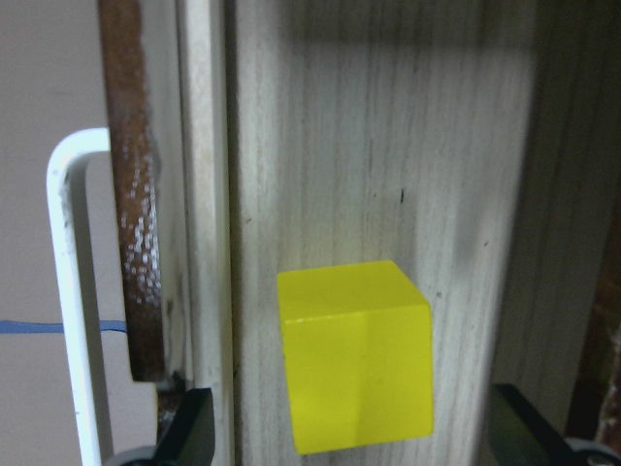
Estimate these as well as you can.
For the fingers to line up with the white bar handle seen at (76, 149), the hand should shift 8.5cm to the left.
